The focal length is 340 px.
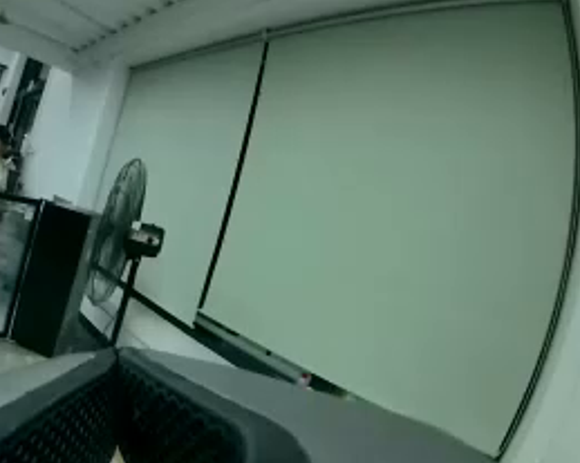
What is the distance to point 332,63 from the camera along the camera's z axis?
76.45 inches

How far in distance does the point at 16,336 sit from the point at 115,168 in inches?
69.96

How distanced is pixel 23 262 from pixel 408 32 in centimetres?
264.6

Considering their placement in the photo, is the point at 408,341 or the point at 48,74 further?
the point at 48,74

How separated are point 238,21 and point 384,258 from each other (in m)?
1.747

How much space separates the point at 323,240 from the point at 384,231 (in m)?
0.306

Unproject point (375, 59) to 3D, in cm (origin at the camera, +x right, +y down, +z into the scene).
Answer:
(51.1, -89.1, 182.6)

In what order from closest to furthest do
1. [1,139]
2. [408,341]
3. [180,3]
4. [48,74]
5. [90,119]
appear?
[408,341], [1,139], [180,3], [90,119], [48,74]

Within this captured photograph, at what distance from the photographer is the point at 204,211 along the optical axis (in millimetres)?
2264

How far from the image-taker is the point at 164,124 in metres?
2.597

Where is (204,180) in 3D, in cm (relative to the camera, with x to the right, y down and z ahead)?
(-56.5, -35.3, 230.2)

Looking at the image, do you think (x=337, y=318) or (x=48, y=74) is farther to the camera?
(x=48, y=74)

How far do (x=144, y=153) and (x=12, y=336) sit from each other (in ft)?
6.026

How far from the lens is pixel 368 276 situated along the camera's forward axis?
173.8 centimetres

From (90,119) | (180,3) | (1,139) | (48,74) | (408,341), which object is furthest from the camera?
(48,74)

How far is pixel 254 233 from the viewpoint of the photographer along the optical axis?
2064 millimetres

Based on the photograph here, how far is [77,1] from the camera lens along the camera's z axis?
218.3 cm

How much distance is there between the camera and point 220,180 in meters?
2.241

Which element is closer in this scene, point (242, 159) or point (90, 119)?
point (242, 159)

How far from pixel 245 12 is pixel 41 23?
243.7 centimetres

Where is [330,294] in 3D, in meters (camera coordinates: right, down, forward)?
(0.204, 0.308, 1.809)

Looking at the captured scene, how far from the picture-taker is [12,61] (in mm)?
3407

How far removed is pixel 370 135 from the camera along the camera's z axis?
5.938 feet
